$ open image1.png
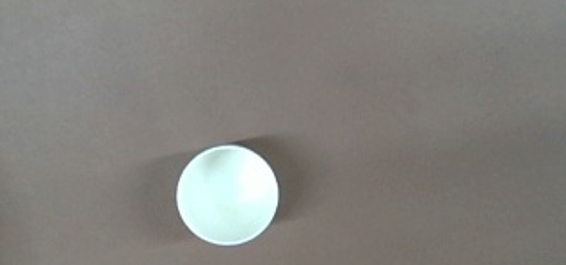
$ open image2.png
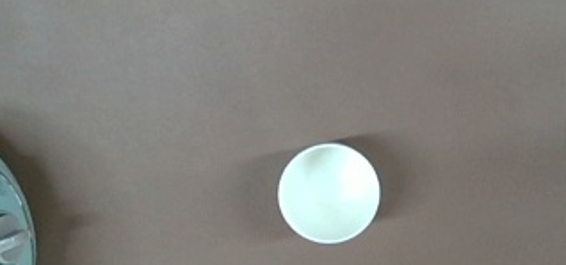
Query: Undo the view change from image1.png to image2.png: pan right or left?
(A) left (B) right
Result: B
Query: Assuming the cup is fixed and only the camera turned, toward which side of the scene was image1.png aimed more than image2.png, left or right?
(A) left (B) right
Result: B
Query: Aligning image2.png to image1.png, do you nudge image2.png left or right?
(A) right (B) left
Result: B
